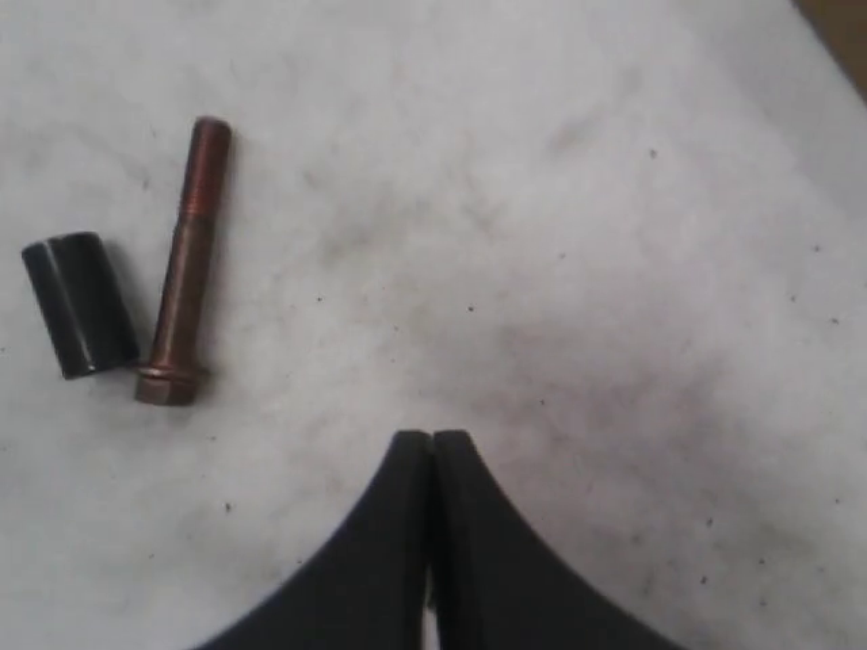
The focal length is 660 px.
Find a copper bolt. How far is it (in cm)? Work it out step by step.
Pixel: (183, 259)
Edge pixels: (165, 405), (227, 125)
Size in pixels = sqrt((227 - 165)**2 + (405 - 125)**2) = 287 px
True size ~ 7.5 cm
Depth = focal length * true size / size in pixels = 660 * 7.5 / 287 = 17.2 cm
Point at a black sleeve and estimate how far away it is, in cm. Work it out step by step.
Pixel: (80, 305)
Edge pixels: (58, 237), (104, 370)
Size in pixels = sqrt((104 - 58)**2 + (370 - 237)**2) = 141 px
True size ~ 3.5 cm
Depth = focal length * true size / size in pixels = 660 * 3.5 / 141 = 16.4 cm
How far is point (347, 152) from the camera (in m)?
0.182
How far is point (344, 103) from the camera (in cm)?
18.2
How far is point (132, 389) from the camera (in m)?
0.179
